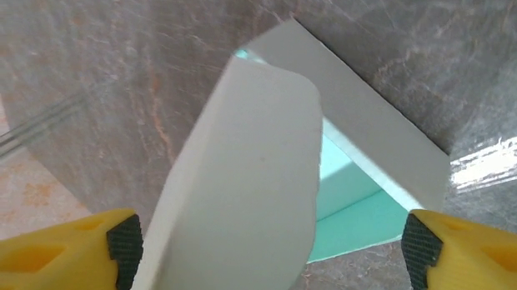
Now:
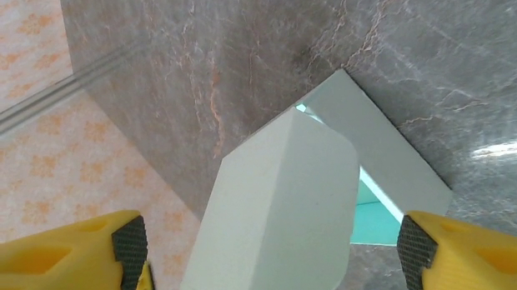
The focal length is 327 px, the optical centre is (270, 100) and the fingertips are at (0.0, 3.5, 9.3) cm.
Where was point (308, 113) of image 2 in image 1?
[251, 57]
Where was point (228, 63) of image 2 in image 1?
[165, 58]
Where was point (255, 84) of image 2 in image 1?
[198, 76]
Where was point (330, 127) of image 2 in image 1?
[279, 67]
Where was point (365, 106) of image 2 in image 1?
[326, 58]
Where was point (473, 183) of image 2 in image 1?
[474, 137]
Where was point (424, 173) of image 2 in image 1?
[412, 136]
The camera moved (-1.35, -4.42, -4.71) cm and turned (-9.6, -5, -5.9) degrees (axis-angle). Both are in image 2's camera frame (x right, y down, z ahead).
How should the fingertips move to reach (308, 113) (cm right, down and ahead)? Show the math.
Match in image 1: (251, 57)
Lens distortion: small
With the camera's turn undone = (251, 57) rotated by (9.6, 5, 5.9) degrees = (287, -1)
Disparity in y = -1 - 113 = -114 px
Pixels from centre = -1 - 100 = -101 px
Depth = (focal length * move down - pixels from centre * move ahead) / disparity = (327 * (-4.42) - (-101) * (-4.71)) / (-114) = (-1445.34 - 475.71) / (-114) = -1921.05 / (-114) = 16.9 cm
Right of the camera = (x - centre x) * depth / focal length = (308 - 270) * 16.9 / 327 = 2.0 cm
Down from the camera = (y - centre y) * depth / focal length = (113 - 100) * 16.9 / 327 = 0.7 cm
From the fingertips = (right, down, depth) - fingertips = (2.0, 0.7, 16.9) - (0.0, 3.5, 9.3) = (2.0, -2.8, 7.6) cm
Is that point where the fingertips would close? no
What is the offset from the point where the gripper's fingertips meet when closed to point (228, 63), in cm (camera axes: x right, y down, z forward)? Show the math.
Match in image 1: (165, 58)
Lens distortion: small
With the camera's turn undone = (165, 58) rotated by (9.6, 5, 5.9) degrees = (200, -7)
Disparity in y = -7 - 63 = -70 px
Pixels from centre = -7 - 100 = -107 px
Depth = (focal length * move down - pixels from centre * move ahead) / disparity = (327 * (-4.42) - (-107) * (-4.71)) / (-70) = (-1445.34 - 503.97) / (-70) = -1949.31 / (-70) = 27.8 cm
Right of the camera = (x - centre x) * depth / focal length = (228 - 270) * 27.8 / 327 = -3.6 cm
Down from the camera = (y - centre y) * depth / focal length = (63 - 100) * 27.8 / 327 = -3.1 cm
From the fingertips = (right, down, depth) - fingertips = (-3.6, -3.1, 27.8) - (0.0, 3.5, 9.3) = (-3.6, -6.6, 18.5) cm
Is that point where the fingertips would close? no
